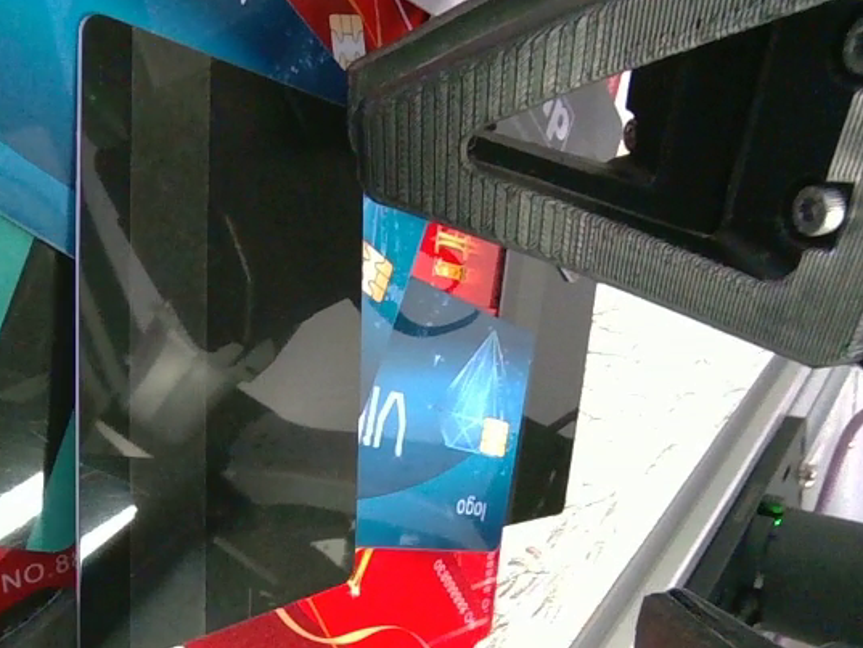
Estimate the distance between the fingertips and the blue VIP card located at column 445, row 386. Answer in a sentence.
From the fingertips, the distance to the blue VIP card located at column 445, row 386 comes to 6.5 centimetres.

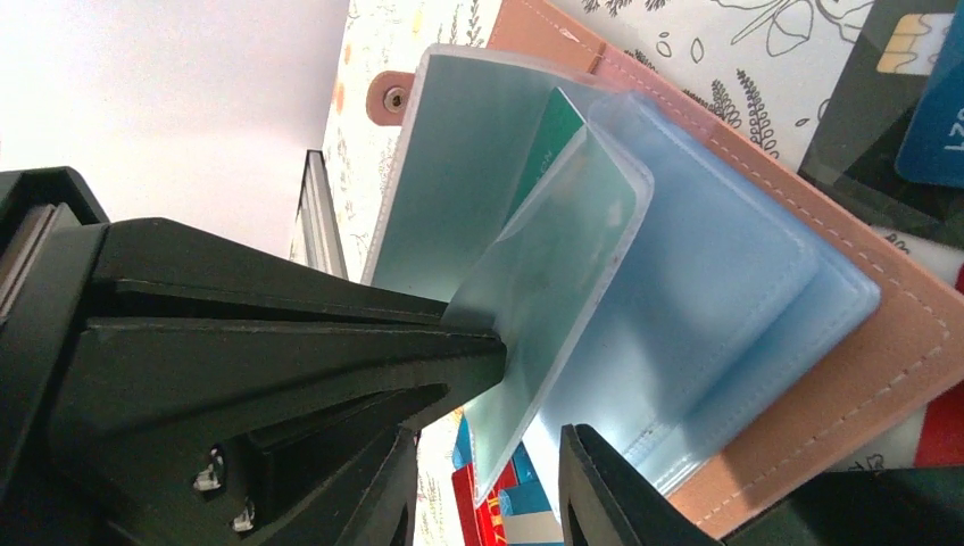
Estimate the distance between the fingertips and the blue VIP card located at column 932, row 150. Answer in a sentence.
From the fingertips, the distance to the blue VIP card located at column 932, row 150 comes to 8.6 centimetres.

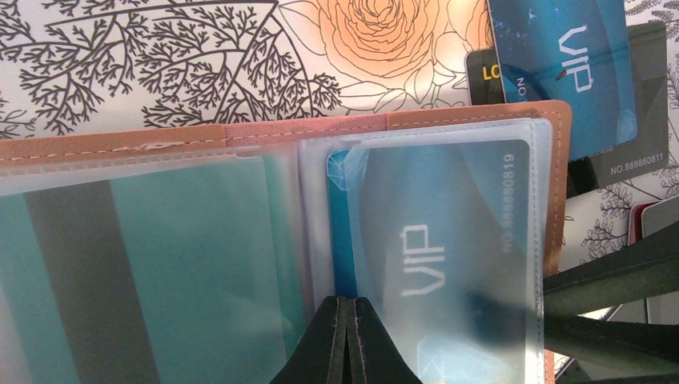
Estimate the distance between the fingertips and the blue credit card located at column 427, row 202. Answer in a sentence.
From the fingertips, the distance to the blue credit card located at column 427, row 202 comes to 3.8 centimetres.

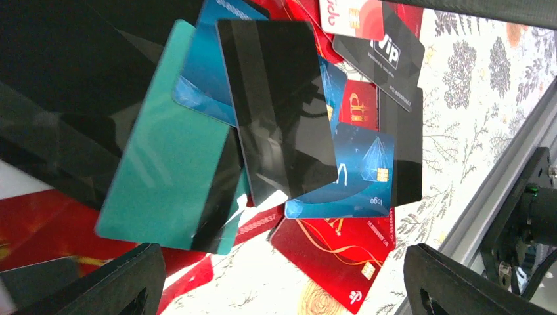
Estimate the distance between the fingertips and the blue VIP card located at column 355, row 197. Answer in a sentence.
From the fingertips, the distance to the blue VIP card located at column 355, row 197 comes to 8.4 centimetres.

